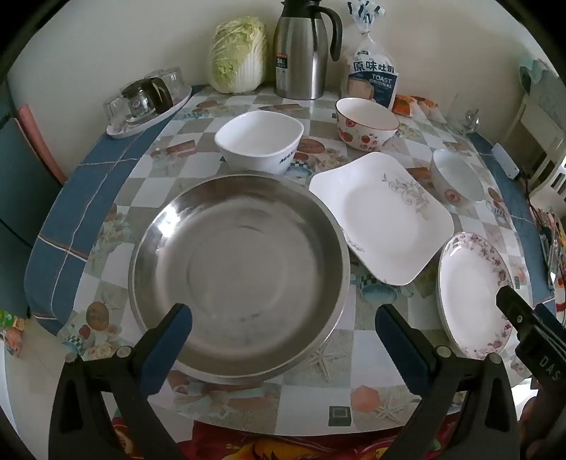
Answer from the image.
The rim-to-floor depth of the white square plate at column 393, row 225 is 0.024 metres.
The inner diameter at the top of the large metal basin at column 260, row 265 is 0.223 metres.
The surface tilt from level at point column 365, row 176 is 32°.
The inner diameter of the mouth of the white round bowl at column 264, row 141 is 0.107 metres.
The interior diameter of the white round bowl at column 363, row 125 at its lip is 0.107 metres.
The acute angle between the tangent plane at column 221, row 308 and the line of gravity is 90°.
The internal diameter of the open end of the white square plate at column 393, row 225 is 0.182 metres.
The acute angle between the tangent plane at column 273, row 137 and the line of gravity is 9°.
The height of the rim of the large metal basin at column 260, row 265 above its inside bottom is 0.031 metres.
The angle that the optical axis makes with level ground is 58°.
